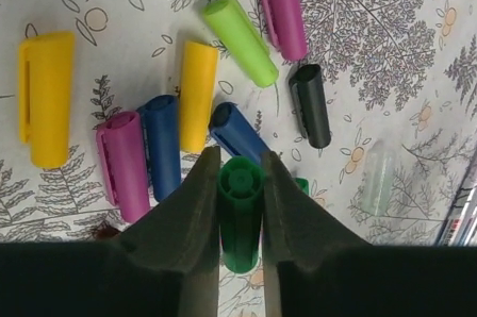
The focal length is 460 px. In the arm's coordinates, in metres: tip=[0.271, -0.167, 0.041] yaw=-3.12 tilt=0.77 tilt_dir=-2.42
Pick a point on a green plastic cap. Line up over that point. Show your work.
Green plastic cap: at (240, 214)
Going straight down, the gripper lands at: (201, 129)
Offset right in the image ≈ -0.021 m, after correcting for the viewing angle (in raw pixels, the point is right of the landing spot)
Offset up in the image ≈ 0.003 m
Image right, in the arm's axes = (cos(yaw), sin(yaw)) = (cos(-3.12), sin(-3.12)) = (-1.000, -0.022)
Image up, in the arm's axes = (-sin(yaw), cos(yaw)) = (0.022, -1.000)
Move = offset right × image right + offset up × image up = -0.021 × (-1.000, -0.022) + 0.003 × (0.022, -1.000) = (0.021, -0.003) m
Goal = tip + move = (0.271, -0.167) + (0.021, -0.003) = (0.292, -0.170) m
Distance to move = √(0.021² + (-0.003)²) = 0.021 m
Lined up to begin with (within 0.02 m)? 0.021 ≥ 0.02, so no
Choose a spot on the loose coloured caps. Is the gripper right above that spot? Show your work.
Loose coloured caps: at (45, 98)
Going straight down, the gripper lands at: (201, 129)
Offset right in the image ≈ -0.051 m
Offset up in the image ≈ 0.025 m
Image right, in the arm's axes = (cos(yaw), sin(yaw)) = (cos(-3.12), sin(-3.12)) = (-1.000, -0.022)
Image up, in the arm's axes = (-sin(yaw), cos(yaw)) = (0.022, -1.000)
Move = offset right × image right + offset up × image up = -0.051 × (-1.000, -0.022) + 0.025 × (0.022, -1.000) = (0.052, -0.024) m
Goal = tip + move = (0.271, -0.167) + (0.052, -0.024) = (0.323, -0.191) m
Distance to move = √(0.052² + (-0.024)²) = 0.057 m
Lined up (within 0.02 m)? 0.057 ≥ 0.02, so no
